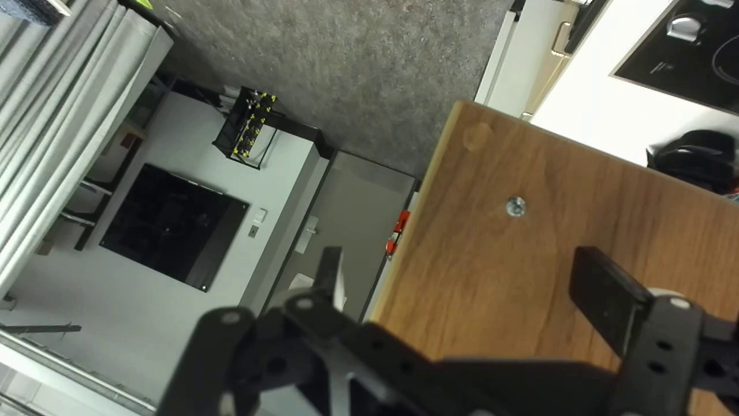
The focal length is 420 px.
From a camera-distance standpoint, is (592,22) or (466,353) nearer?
(466,353)

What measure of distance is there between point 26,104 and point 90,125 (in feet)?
1.014

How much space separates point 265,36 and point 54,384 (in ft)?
8.019

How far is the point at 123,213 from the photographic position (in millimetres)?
3216

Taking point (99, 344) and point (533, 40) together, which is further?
point (99, 344)

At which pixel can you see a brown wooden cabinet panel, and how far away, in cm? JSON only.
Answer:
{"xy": [519, 260], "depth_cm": 17.0}

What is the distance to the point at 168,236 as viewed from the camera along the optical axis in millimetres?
3262

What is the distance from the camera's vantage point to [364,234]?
387.4cm

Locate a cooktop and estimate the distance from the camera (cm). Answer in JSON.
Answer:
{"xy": [693, 57], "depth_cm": 75.3}

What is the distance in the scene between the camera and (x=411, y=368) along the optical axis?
0.085 m

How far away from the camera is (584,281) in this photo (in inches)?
5.84

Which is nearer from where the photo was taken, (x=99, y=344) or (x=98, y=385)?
(x=98, y=385)

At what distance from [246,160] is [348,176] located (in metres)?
0.972

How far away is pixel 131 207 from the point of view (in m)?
3.232

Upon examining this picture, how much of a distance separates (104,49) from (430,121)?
203.1 cm

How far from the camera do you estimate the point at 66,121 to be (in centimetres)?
241.6

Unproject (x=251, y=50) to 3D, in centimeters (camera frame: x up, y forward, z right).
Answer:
(105.1, 282.0, -79.6)

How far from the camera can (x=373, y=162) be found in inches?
159.03

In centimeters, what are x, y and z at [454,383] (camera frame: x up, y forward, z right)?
(-3.2, 7.7, 1.5)
